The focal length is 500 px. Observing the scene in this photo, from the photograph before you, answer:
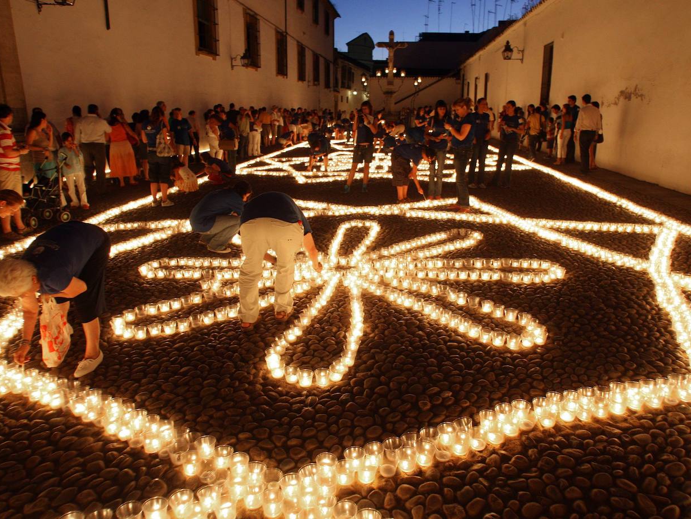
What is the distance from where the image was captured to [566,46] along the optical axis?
16.2 meters

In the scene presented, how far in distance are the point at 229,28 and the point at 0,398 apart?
1925cm

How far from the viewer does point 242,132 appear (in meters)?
16.0

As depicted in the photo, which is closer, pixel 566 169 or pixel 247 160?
pixel 566 169

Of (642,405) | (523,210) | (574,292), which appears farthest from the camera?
(523,210)

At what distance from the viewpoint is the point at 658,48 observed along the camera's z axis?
10.7 meters

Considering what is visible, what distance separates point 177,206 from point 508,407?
747 centimetres

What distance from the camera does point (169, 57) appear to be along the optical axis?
15565 millimetres

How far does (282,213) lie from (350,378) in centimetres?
142

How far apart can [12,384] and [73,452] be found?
1.07 metres

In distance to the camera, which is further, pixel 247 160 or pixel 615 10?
pixel 247 160

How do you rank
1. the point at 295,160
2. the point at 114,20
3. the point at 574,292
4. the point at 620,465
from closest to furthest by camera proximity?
the point at 620,465
the point at 574,292
the point at 114,20
the point at 295,160

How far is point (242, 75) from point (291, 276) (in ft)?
62.7

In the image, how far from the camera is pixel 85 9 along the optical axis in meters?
11.6

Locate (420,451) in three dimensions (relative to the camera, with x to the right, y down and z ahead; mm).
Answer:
(421, 1084, 2826)

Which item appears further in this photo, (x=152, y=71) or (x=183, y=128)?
(x=152, y=71)

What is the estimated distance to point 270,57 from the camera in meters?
24.8

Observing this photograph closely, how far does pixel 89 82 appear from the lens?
1190 centimetres

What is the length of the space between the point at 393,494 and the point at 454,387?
1075 millimetres

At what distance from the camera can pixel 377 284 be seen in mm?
5225

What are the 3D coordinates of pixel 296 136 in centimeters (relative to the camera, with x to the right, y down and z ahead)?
(-226, -571, 2332)

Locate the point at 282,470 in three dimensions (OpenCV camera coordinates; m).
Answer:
(-0.35, 1.16, 2.77)

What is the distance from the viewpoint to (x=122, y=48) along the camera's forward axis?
13.2 meters
